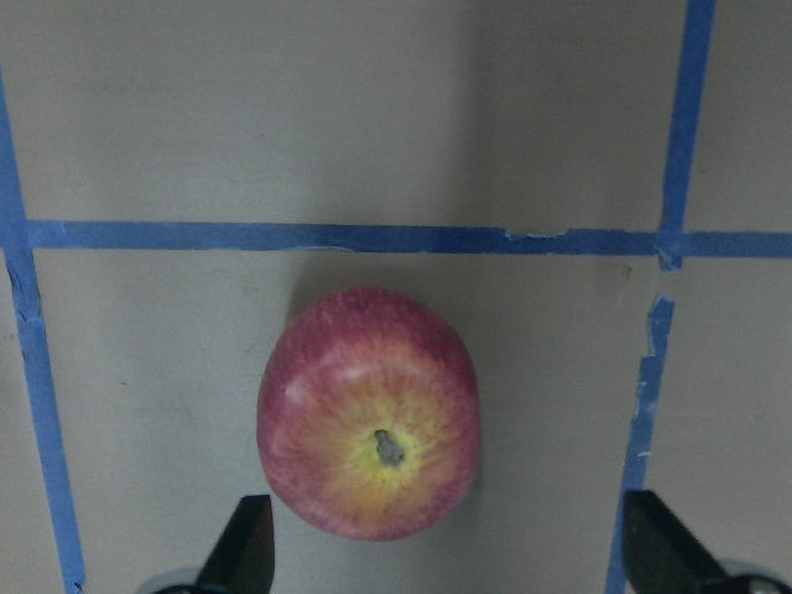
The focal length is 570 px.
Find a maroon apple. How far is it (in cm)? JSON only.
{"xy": [369, 395], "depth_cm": 16.1}
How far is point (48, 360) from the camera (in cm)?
21.6
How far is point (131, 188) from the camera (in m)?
0.199
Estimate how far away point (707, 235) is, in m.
0.216
